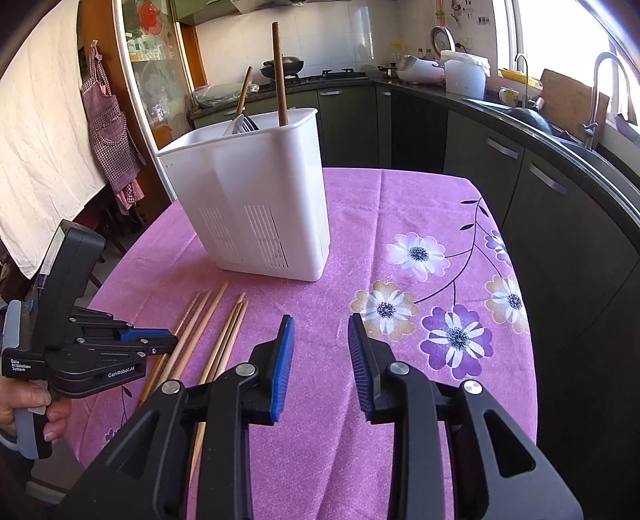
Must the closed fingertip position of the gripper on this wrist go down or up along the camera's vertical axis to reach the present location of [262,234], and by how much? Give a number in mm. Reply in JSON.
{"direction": "up", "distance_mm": 63}

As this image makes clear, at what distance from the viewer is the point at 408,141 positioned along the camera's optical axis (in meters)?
1.12

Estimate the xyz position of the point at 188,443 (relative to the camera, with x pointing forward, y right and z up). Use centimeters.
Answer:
(5.4, -4.1, -5.6)

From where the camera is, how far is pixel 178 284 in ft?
0.91

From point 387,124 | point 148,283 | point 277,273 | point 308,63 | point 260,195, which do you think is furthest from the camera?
point 308,63

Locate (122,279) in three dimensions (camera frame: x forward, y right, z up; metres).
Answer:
(0.300, -0.309, -0.025)

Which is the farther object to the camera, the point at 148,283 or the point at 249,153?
the point at 148,283

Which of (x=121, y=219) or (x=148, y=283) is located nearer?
(x=148, y=283)

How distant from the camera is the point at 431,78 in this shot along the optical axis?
36.66 inches

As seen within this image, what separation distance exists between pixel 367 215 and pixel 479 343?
21.1cm

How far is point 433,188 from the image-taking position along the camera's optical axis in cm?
35.1

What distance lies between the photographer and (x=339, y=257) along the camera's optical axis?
27.0 cm

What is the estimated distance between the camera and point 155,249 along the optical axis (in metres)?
0.34

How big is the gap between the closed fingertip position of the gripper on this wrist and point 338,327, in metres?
0.09

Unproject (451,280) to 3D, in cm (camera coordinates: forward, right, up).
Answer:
(22.6, 13.7, -1.7)

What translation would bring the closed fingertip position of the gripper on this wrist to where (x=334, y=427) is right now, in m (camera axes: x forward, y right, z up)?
(0.021, 0.011, -0.083)

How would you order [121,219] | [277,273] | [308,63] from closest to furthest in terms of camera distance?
[277,273] → [308,63] → [121,219]

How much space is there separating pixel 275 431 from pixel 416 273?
0.644 feet

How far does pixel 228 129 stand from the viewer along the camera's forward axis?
0.19m

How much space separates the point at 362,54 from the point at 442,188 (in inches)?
79.28

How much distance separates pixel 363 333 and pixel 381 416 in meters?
0.04

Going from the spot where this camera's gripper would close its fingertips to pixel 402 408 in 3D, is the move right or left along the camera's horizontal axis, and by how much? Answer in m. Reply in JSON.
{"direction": "right", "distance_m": 0.024}

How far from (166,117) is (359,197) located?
1.40 metres

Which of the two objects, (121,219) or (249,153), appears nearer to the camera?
(249,153)

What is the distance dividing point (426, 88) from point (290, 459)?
53.62 inches

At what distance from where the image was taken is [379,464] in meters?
0.12

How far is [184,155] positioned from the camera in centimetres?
16.4
